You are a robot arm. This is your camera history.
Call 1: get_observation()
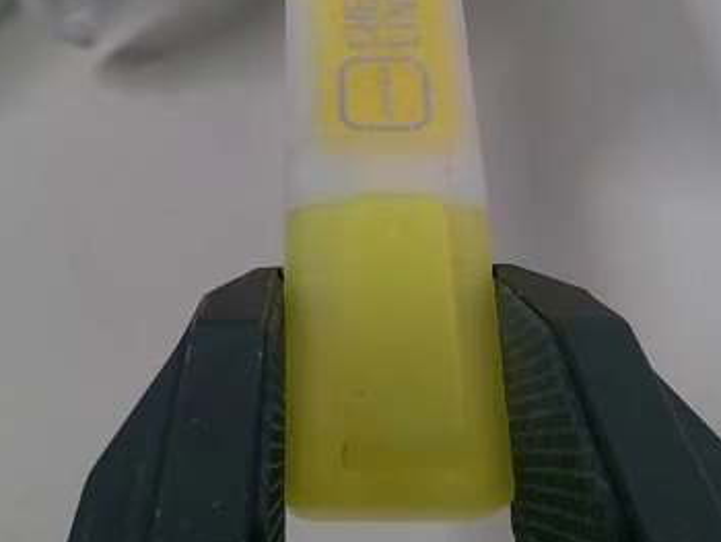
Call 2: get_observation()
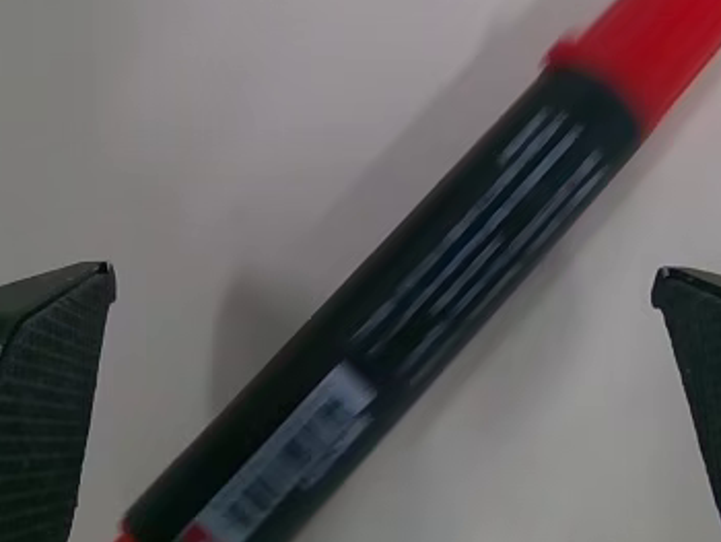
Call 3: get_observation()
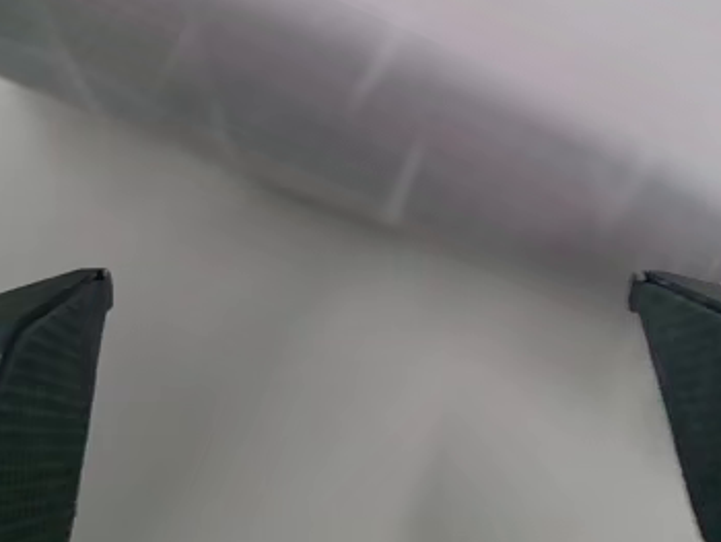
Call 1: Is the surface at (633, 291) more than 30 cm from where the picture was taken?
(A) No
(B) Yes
A

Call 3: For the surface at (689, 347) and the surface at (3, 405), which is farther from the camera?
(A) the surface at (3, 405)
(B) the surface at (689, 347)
B

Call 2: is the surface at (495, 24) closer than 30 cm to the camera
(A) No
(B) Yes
B

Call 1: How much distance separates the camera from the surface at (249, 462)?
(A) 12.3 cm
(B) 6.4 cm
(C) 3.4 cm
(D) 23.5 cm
B

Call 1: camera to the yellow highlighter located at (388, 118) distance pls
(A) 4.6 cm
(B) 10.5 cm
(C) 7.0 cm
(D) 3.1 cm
B

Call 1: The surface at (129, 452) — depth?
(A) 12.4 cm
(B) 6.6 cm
B

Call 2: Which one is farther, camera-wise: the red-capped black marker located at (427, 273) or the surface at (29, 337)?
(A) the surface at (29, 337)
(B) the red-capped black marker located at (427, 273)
B

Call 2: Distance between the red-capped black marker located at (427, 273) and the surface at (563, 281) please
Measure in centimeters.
3.0 cm

